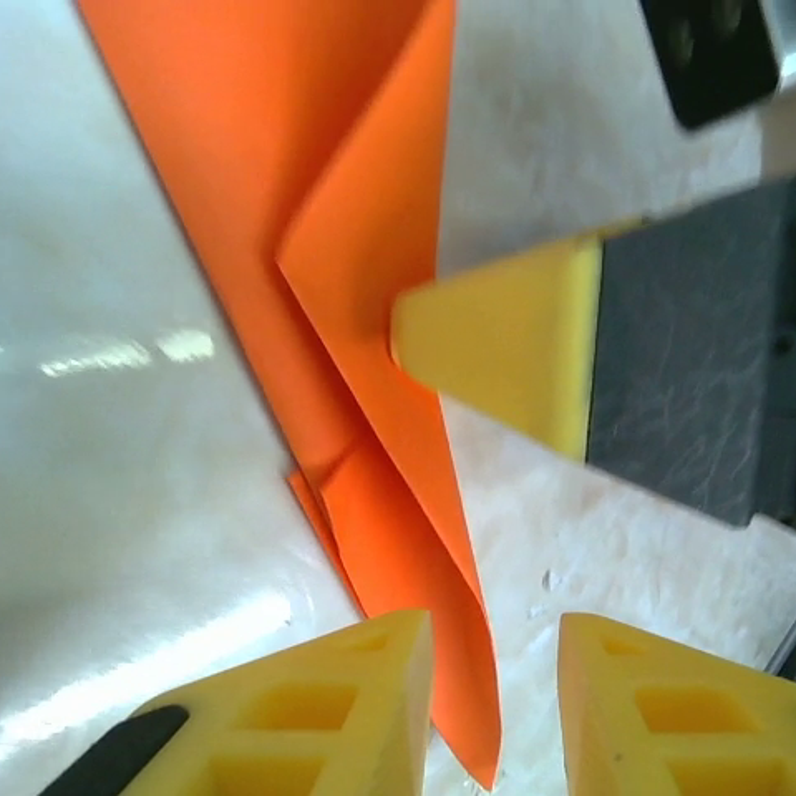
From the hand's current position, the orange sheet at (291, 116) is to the left.
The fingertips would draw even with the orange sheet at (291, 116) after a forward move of 6.1 cm.
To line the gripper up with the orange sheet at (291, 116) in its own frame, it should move 3.8 cm left and 6.7 cm up.
